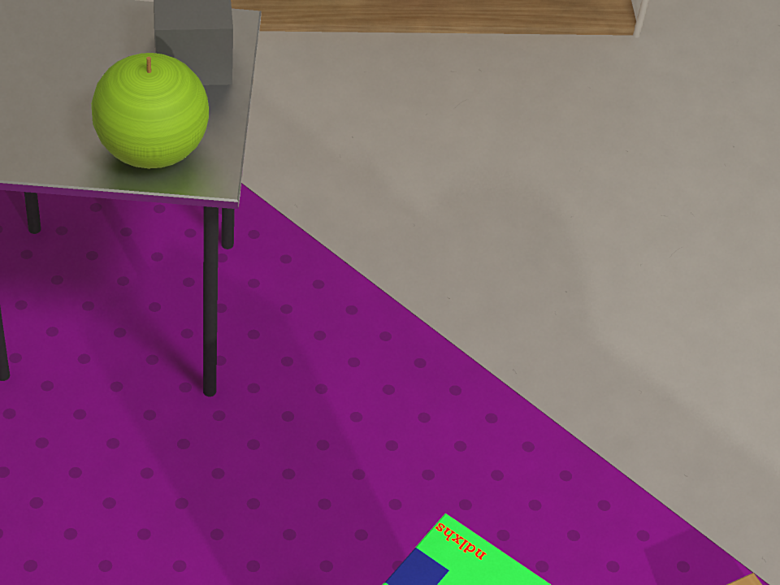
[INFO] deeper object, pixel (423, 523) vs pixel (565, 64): Pixel (565, 64).
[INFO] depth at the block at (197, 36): 1.02 m.
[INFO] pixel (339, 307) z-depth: 1.22 m.
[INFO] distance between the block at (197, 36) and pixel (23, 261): 0.28 m.
